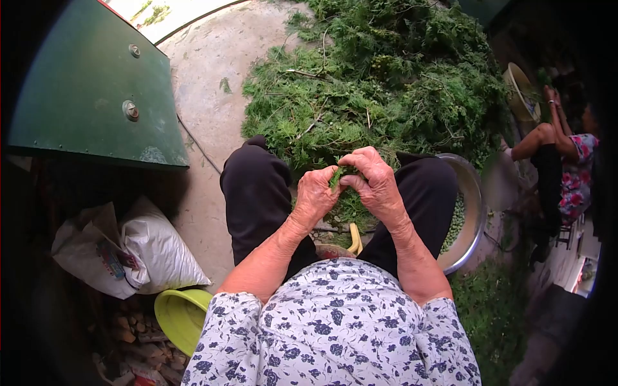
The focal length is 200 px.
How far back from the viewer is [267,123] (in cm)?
67.3

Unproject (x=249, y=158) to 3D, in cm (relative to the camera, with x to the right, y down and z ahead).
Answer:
(-9.3, -5.6, 31.7)

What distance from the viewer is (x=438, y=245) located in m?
0.311

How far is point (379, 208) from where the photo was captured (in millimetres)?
274

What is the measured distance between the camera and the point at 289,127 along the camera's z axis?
0.618 meters

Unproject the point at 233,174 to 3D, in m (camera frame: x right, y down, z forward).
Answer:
(-0.117, -0.028, 0.310)

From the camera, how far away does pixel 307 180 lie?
319mm

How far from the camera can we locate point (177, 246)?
69.5 cm

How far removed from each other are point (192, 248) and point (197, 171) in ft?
1.186

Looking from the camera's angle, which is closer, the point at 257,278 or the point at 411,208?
the point at 257,278

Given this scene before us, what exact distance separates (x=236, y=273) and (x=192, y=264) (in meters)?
0.625

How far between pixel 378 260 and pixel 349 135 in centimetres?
42.3

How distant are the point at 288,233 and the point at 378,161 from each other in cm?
17.9

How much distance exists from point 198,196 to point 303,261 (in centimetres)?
65.9

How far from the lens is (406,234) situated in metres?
0.273

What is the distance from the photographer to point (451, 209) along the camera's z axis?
0.994 ft

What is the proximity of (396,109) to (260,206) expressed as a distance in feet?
2.216

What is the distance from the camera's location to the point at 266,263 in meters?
0.296

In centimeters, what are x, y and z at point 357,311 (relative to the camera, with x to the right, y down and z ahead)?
(7.0, 15.8, 22.1)
